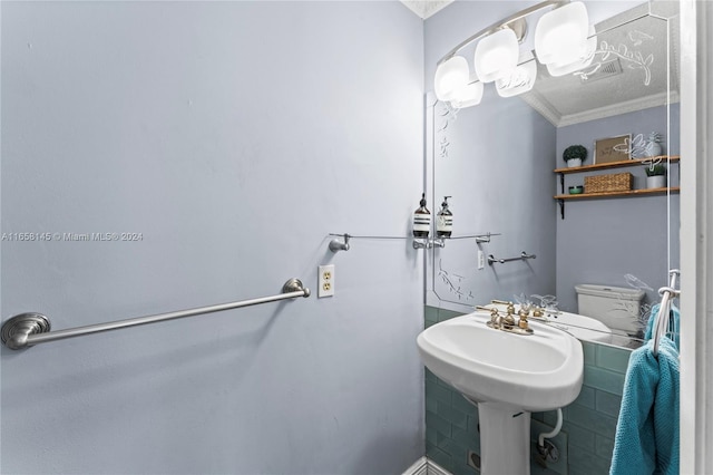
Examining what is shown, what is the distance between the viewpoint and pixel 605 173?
3.44 feet

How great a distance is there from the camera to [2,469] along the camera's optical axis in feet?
2.12

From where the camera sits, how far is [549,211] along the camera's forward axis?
1182mm

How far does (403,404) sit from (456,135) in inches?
50.1

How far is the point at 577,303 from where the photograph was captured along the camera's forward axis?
111cm

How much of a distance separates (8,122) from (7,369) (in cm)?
51

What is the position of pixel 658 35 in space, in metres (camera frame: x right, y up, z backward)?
(0.89, 0.59, -0.92)

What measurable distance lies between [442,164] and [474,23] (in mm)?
605

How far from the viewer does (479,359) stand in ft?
3.93

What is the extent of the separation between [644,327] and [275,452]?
1.23 meters

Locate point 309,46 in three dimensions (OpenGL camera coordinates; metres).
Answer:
(-0.17, 0.68, -1.12)

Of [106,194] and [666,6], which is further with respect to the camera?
[666,6]

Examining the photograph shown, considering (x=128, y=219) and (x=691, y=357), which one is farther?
(x=128, y=219)

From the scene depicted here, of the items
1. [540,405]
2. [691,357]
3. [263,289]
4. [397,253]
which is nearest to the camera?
[691,357]

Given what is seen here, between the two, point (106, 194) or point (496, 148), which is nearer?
point (106, 194)

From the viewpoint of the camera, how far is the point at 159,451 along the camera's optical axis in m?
0.83

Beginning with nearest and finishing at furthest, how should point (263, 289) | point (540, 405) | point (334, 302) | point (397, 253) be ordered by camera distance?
point (540, 405)
point (263, 289)
point (334, 302)
point (397, 253)

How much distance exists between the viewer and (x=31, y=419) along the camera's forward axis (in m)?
0.67

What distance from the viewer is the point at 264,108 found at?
1015mm

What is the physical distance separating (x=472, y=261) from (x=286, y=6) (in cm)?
122

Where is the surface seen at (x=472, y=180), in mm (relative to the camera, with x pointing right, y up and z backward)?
(527, 260, -1418)

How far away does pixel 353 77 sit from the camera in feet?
4.12

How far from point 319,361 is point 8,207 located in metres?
0.93
